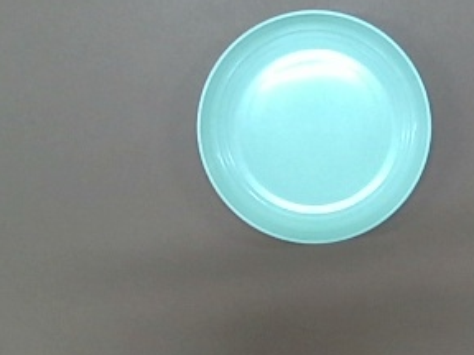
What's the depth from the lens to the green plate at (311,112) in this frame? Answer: 0.557 metres.
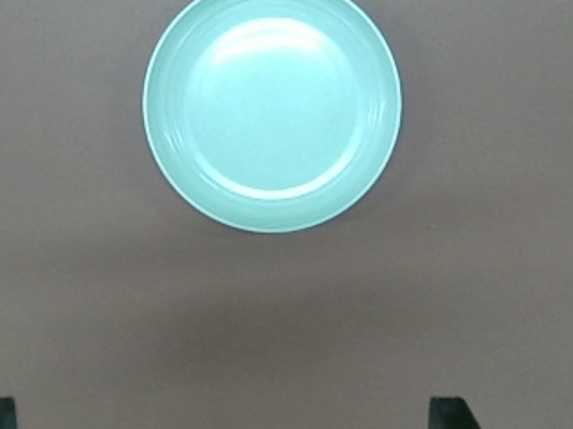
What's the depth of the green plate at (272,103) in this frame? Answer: 0.554 metres.
